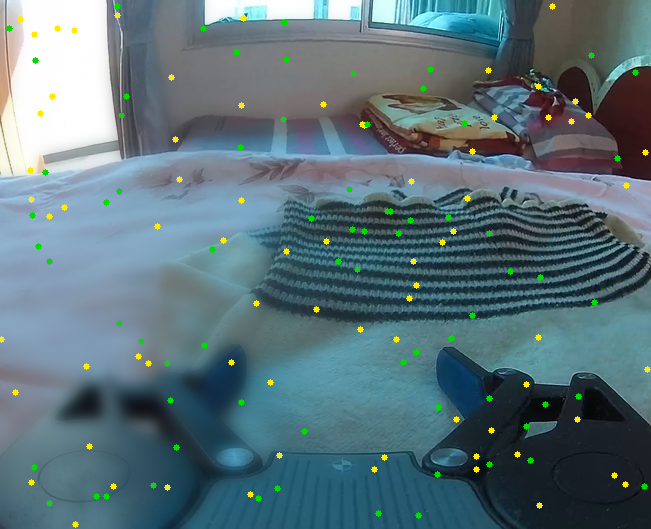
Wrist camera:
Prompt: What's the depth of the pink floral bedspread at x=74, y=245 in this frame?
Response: I'd say 241mm.

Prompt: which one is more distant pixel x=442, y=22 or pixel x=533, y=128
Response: Looks like pixel x=442, y=22.

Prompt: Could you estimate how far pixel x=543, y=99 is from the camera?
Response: Its depth is about 1120mm.

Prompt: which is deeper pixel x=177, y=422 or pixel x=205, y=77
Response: Pixel x=205, y=77 is further.

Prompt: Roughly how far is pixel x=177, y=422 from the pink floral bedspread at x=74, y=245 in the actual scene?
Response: Looks like 241mm.

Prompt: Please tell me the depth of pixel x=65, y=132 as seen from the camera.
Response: Close to 1880mm.

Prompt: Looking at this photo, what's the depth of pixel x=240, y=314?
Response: The camera is 170mm from pixel x=240, y=314.

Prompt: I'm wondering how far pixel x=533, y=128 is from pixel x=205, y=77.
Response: About 1407mm.

